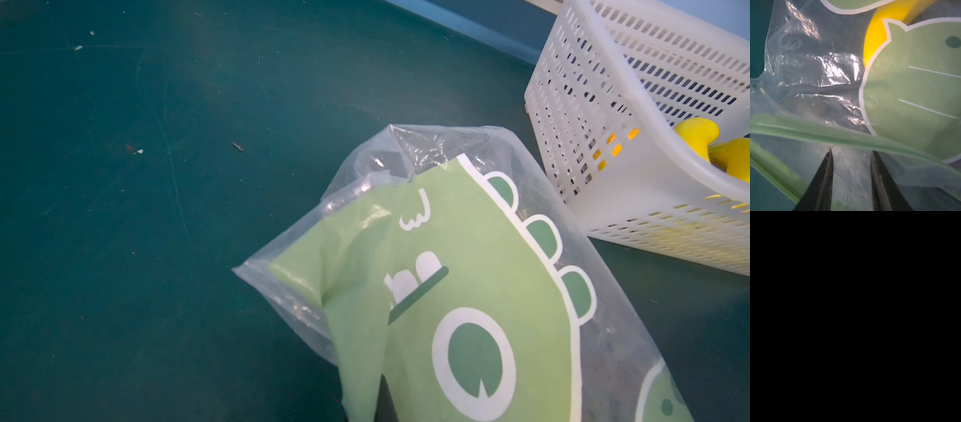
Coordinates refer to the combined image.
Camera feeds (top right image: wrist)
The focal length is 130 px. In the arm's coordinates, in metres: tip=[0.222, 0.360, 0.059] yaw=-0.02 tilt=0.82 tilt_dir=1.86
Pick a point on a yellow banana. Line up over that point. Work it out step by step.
Yellow banana: at (877, 36)
Going straight down, the gripper lands at: (861, 155)
Error right in the image ≈ 0.025 m
Error up in the image ≈ 0.098 m
Image right, in the arm's axes = (cos(yaw), sin(yaw)) = (cos(-0.02), sin(-0.02)) = (1.000, -0.020)
Image up, in the arm's axes = (-sin(yaw), cos(yaw)) = (0.020, 1.000)
Move = error right · image right + error up · image up = 0.025 · (1.000, -0.020) + 0.098 · (0.020, 1.000) = (0.027, 0.098) m
Target = tip + move = (0.222, 0.360) + (0.027, 0.098) = (0.249, 0.458) m
Distance to move = √(0.027² + 0.098²) = 0.102 m
Lined up to begin with (within 0.02 m)? 0.102 ≥ 0.02, so no
